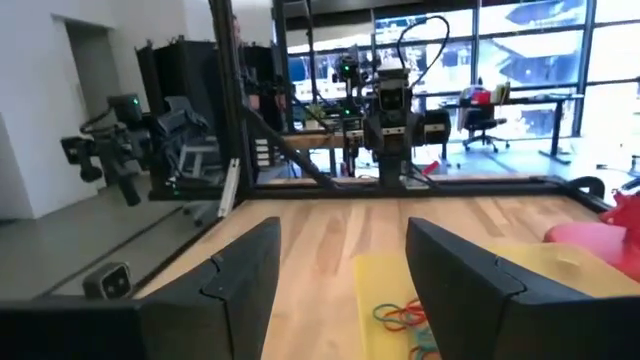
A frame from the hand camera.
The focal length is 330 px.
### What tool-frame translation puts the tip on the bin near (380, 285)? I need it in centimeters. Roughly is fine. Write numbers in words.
Right: six centimetres, down: twenty centimetres, forward: twenty-three centimetres

